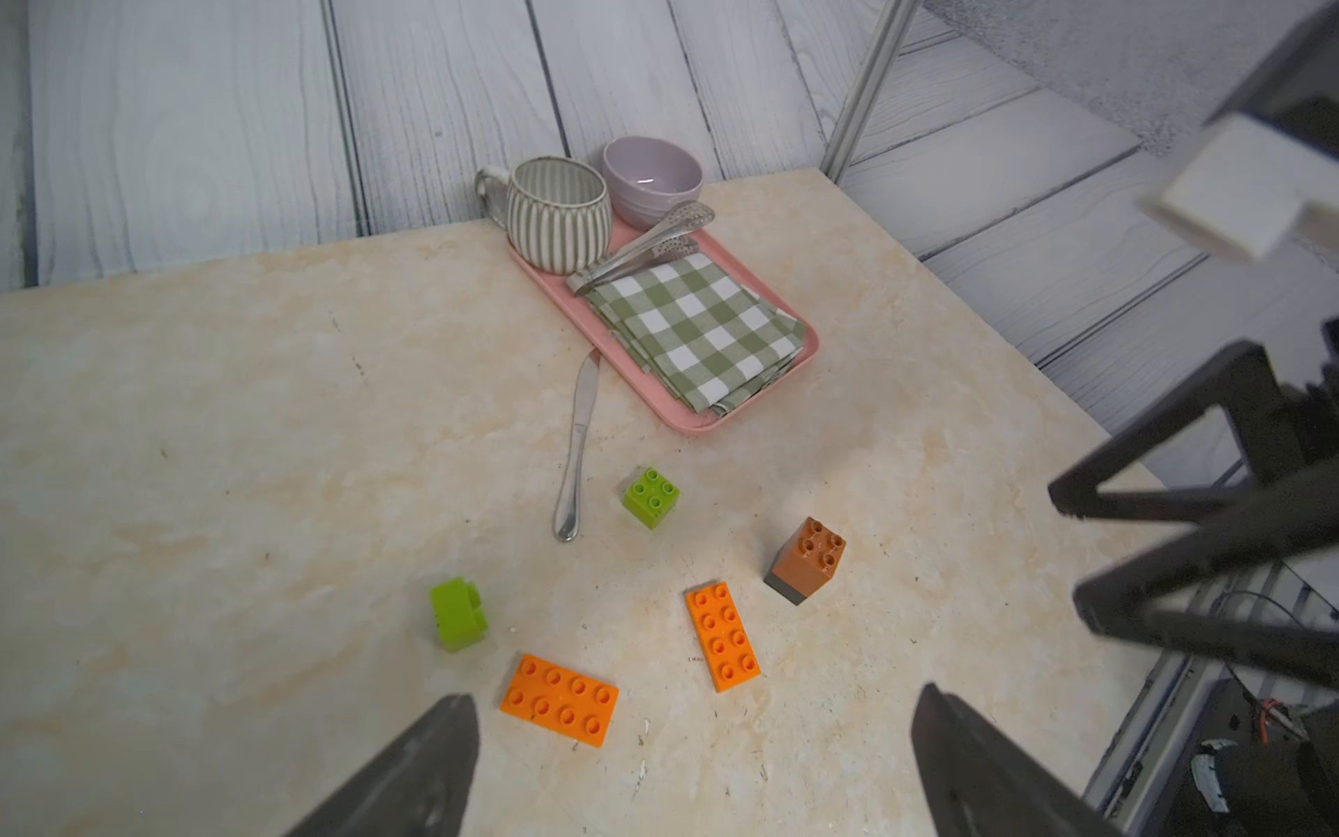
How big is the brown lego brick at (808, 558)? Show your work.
True size: about 4.8 cm
Opposite edges: (789, 587), (828, 530)
Apparent size = sqrt((828 - 789)^2 + (587 - 530)^2) = 69 px
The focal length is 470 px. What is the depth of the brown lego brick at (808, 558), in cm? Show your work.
Distance from the camera = focal length * true size / apparent size = 470 * 4.8 / 69 = 32.7 cm
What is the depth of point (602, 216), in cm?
45.1
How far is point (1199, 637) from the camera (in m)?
0.13
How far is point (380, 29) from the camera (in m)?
0.40
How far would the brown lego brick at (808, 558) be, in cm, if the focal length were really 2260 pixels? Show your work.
Distance from the camera = focal length * true size / apparent size = 2260 * 4.8 / 69 = 157.2 cm
